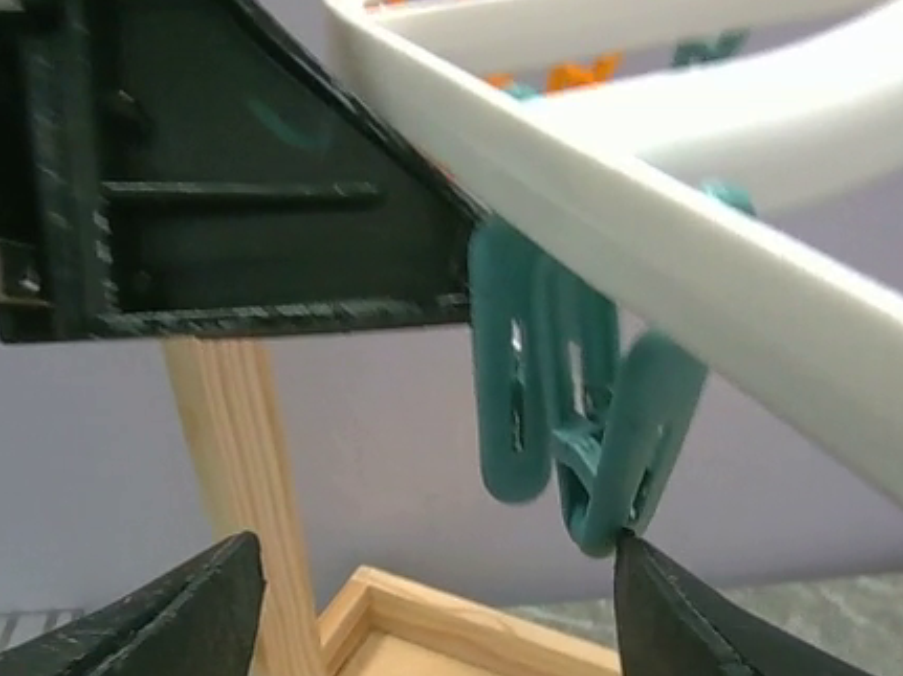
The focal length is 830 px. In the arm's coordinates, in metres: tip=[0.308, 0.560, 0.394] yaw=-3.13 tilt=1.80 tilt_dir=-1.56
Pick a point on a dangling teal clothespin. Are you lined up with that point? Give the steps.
Dangling teal clothespin: at (583, 407)
Where the gripper would land if lowered straight down: below the picture
Offset right in the picture ≈ 0.026 m
Offset up in the picture ≈ 0.013 m
Picture right, in the arm's axes = (cos(yaw), sin(yaw)) = (cos(-3.13), sin(-3.13)) = (-1.000, -0.012)
Picture up, in the arm's axes = (-sin(yaw), cos(yaw)) = (0.012, -1.000)
Move = offset right · picture right + offset up · picture up = 0.026 · (-1.000, -0.012) + 0.013 · (0.012, -1.000) = (-0.026, -0.013) m
Goal = tip + move = (0.308, 0.560) + (-0.026, -0.013) = (0.282, 0.547) m
Length of the move = √((-0.026)² + (-0.013)²) = 0.029 m
Lined up (within 0.02 m)? 0.029 ≥ 0.02, so no
